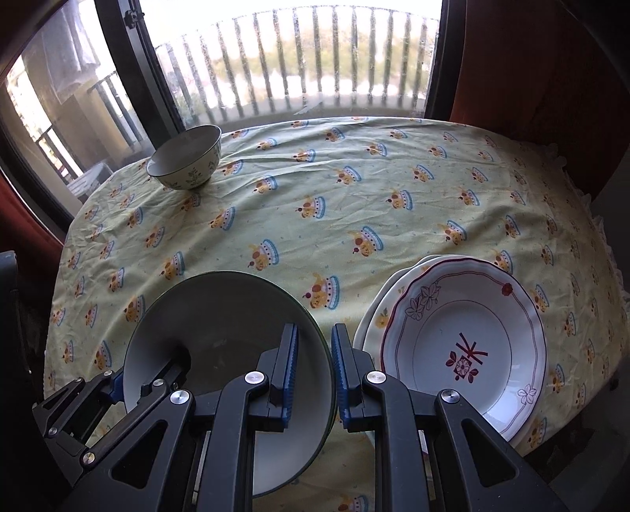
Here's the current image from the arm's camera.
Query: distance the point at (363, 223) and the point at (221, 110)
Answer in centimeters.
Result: It's about 211.4 centimeters.
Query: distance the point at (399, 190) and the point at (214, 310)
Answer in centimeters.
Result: It's about 27.8 centimeters.
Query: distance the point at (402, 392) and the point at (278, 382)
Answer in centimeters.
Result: It's about 4.3 centimeters.
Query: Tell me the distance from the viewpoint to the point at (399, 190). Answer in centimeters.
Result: It's roughly 30.6 centimeters from the lens.
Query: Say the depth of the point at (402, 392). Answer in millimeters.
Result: I'd estimate 70 millimeters.
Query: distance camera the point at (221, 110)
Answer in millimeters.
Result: Roughly 1673 millimeters from the viewpoint.
